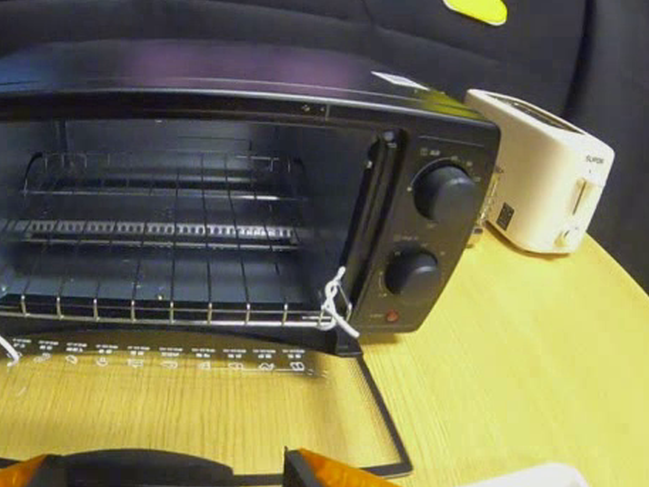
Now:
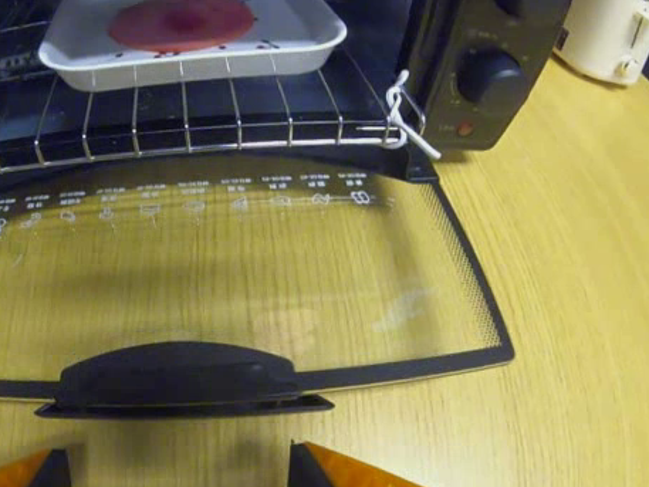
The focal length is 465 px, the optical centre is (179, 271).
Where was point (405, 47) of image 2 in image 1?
[347, 246]
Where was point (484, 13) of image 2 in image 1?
[408, 219]
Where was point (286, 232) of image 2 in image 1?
[238, 393]
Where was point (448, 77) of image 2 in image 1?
[376, 274]
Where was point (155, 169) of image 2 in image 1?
[143, 335]
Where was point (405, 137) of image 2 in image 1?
[334, 322]
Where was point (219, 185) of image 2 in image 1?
[190, 352]
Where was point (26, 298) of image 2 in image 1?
[25, 420]
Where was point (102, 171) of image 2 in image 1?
[103, 331]
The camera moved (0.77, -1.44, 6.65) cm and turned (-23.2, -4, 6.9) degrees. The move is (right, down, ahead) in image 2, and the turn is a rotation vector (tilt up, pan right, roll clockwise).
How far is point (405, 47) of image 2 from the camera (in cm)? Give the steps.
Same point in image 1: (347, 246)
Lens distortion: too large to triangulate
Estimated depth: about 17.6 cm
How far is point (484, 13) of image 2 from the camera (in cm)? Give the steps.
Same point in image 1: (408, 219)
Lens distortion: too large to triangulate
Estimated depth: about 13.9 cm
